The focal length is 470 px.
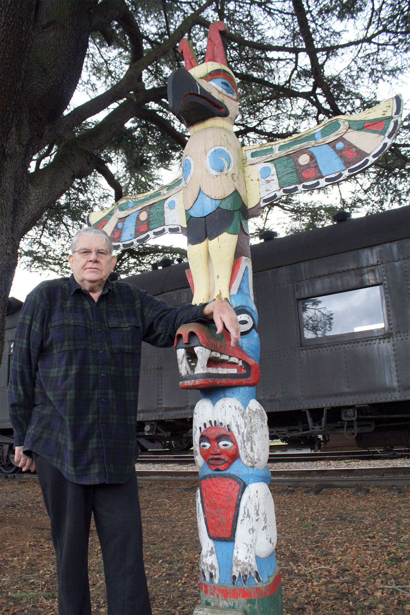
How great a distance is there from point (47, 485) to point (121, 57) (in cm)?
909

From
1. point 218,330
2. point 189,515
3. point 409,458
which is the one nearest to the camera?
point 218,330

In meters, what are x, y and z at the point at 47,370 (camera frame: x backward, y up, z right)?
(-2.06, -0.27, -0.69)

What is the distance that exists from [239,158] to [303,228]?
758 cm

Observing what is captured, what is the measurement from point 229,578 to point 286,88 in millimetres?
7934

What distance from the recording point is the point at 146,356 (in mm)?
7668

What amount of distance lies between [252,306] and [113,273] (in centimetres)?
81

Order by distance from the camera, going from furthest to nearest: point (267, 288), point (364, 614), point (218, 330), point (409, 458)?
point (409, 458) → point (267, 288) → point (364, 614) → point (218, 330)

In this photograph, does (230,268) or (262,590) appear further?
(230,268)

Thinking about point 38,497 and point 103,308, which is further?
point 38,497

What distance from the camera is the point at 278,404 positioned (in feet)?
20.2

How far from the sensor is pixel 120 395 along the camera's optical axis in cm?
212

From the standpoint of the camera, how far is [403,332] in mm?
5500

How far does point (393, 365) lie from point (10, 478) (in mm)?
7296

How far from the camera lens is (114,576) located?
1935mm

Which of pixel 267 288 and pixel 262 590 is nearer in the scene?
pixel 262 590

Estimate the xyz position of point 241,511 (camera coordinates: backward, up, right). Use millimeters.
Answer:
(-2285, -985, 177)

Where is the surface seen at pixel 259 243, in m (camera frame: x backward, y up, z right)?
(-7.01, 0.94, 0.81)

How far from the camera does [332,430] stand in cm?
642

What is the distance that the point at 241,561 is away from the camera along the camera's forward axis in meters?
2.24

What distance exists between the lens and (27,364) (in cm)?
206

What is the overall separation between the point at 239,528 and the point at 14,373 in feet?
4.18

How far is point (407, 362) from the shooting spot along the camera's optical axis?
544cm
